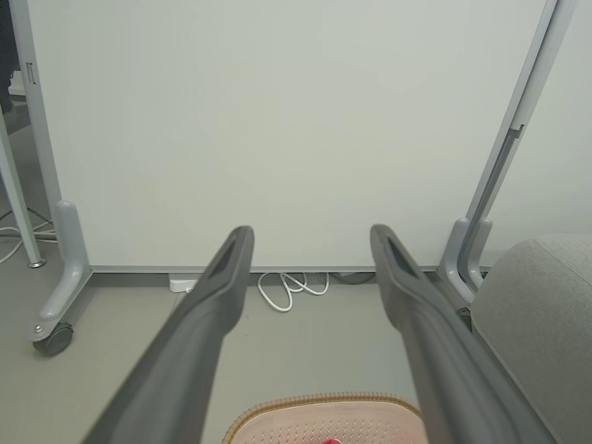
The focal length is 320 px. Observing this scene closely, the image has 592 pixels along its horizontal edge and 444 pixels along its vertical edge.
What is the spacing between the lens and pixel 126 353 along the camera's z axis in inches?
26.29

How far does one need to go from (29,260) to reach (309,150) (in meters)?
0.82

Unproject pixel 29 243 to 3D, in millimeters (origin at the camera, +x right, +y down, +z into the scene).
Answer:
(-692, 55, 850)

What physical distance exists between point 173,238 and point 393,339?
578 millimetres

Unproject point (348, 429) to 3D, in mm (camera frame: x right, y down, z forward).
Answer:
(80, 319, 479)

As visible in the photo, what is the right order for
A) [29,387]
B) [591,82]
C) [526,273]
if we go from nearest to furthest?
[526,273]
[29,387]
[591,82]

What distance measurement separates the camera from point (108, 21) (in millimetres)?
541

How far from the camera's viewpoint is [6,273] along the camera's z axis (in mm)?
839

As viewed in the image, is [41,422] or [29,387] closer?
[41,422]

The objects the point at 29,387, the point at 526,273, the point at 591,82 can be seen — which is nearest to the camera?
the point at 526,273

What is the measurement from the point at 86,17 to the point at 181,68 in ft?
0.55

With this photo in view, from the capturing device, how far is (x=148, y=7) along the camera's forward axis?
537 millimetres

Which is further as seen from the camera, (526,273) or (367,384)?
(367,384)

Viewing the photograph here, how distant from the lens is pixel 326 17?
56.6 centimetres

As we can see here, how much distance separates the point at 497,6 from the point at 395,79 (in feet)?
0.82

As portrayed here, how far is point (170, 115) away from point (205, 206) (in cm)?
20.6

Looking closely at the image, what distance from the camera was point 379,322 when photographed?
796 mm

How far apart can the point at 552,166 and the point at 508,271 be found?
41.8cm

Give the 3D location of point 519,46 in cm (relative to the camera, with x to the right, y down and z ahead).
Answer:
(48.5, -38.4, 61.9)

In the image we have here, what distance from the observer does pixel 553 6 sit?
0.58 metres

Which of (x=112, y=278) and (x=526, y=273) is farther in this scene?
(x=112, y=278)

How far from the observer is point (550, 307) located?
474 mm

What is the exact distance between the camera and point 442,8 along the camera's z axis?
572 millimetres
